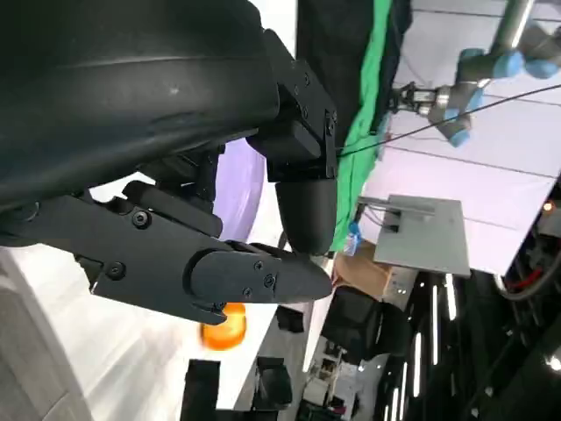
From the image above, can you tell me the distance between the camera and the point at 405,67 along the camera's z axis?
2.11 m

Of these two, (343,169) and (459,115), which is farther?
(459,115)

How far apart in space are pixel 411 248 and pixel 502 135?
3.622 feet

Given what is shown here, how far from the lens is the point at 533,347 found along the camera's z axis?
348.5 centimetres

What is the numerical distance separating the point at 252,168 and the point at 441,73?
6.639ft

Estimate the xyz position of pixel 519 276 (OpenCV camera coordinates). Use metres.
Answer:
(3.003, 0.836, 4.382)

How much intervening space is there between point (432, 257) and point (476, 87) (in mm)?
641

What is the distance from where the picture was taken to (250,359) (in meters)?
0.72

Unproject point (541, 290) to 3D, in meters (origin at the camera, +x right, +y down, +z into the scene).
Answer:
(2.801, 0.867, 3.733)

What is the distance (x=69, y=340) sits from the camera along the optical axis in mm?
237

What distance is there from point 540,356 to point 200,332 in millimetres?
3995

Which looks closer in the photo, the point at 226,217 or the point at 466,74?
the point at 226,217

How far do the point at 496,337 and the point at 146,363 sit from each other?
16.994 ft

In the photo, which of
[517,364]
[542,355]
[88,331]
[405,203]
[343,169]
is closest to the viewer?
[88,331]

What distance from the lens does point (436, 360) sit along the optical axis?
5.41m

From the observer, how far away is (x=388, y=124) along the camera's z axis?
5.838 feet

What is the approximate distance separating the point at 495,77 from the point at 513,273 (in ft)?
14.03

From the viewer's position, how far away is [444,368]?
5.39m

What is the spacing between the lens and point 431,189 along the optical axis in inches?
89.54

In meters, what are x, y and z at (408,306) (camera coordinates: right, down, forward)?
(2.197, 1.690, 6.119)

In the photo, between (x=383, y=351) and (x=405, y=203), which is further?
(x=383, y=351)

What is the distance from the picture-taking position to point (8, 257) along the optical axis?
0.19 meters

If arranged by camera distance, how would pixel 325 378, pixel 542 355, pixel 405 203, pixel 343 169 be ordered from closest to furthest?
pixel 343 169 → pixel 405 203 → pixel 542 355 → pixel 325 378
